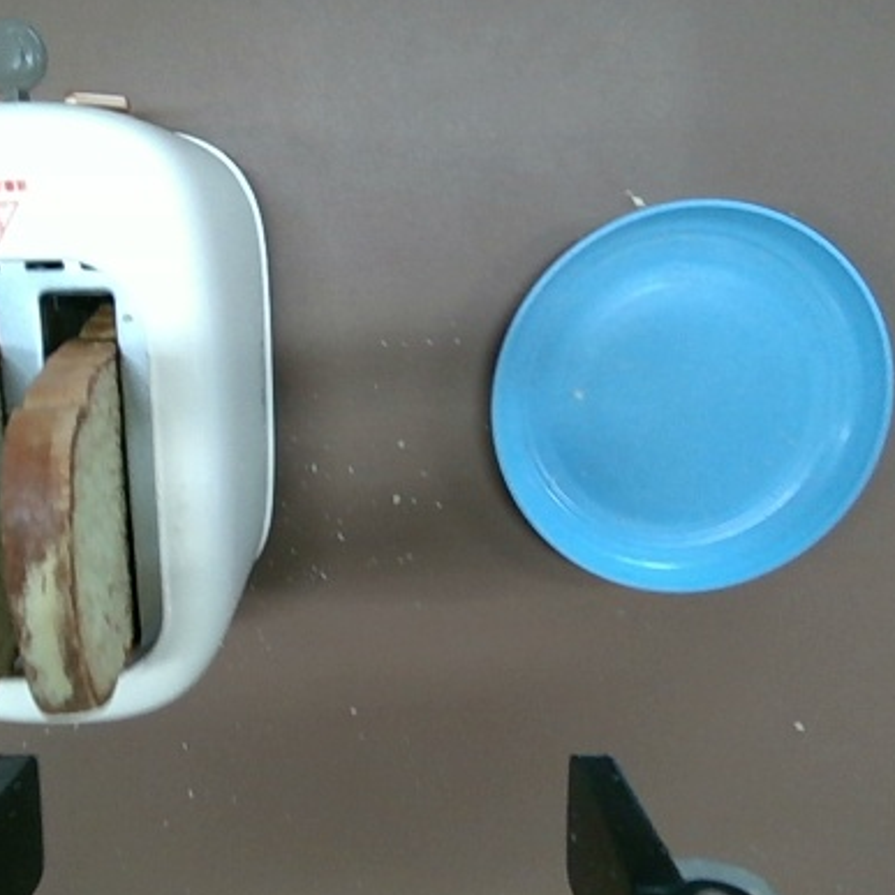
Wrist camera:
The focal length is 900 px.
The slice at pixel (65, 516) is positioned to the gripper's left.
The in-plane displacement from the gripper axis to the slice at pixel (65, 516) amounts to 70 millimetres to the left and 34 millimetres up.
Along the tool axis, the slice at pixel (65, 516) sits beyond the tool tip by 79 millimetres.
